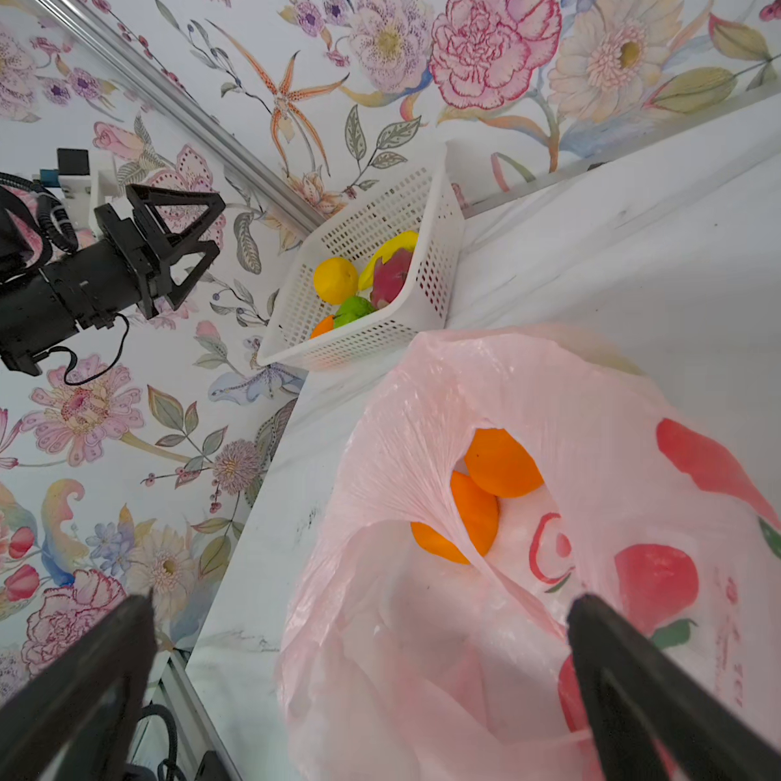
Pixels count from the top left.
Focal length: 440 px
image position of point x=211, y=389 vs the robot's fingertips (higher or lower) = Higher.
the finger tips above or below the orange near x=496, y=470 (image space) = Below.
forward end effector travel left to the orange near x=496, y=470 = 9 inches.
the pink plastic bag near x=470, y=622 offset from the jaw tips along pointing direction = 7 inches.
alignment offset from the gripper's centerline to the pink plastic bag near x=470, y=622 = Right 4 inches, down 10 inches.
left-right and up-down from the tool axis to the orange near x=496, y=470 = Right 4 inches, down 5 inches.
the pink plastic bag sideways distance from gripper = Right 4 inches.
